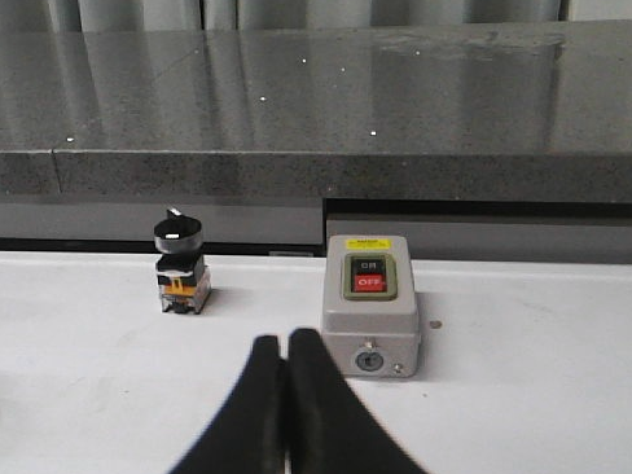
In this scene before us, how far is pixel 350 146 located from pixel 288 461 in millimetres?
428

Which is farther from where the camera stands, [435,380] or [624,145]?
[624,145]

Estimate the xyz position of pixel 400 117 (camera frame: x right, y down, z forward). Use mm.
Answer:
(77, -109, 580)

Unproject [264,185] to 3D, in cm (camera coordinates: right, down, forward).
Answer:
(-4.1, -4.1, 51.2)

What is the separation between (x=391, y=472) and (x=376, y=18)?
3.562ft

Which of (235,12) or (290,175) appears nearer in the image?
(290,175)

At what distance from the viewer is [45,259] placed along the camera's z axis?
1.797 feet

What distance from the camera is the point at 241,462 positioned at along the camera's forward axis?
0.241 ft

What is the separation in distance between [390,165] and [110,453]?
0.281 m

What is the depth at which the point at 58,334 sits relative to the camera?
1.475 feet

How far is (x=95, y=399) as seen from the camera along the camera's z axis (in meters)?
0.391

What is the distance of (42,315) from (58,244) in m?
0.114

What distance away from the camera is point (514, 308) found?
472 millimetres

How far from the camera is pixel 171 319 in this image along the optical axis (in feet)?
1.526

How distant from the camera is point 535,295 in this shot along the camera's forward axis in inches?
19.12

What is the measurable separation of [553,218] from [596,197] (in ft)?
0.125

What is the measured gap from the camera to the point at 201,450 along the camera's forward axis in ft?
0.252

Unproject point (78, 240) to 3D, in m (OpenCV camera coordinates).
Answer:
(-0.214, 0.003, 0.566)

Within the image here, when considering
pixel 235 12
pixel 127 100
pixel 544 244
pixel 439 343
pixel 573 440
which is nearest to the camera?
pixel 573 440

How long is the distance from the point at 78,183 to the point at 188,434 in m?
0.256

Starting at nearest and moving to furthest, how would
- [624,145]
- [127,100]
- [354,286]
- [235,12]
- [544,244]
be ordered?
[354,286]
[624,145]
[544,244]
[127,100]
[235,12]

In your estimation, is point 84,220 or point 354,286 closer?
point 354,286

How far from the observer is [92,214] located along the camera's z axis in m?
0.549
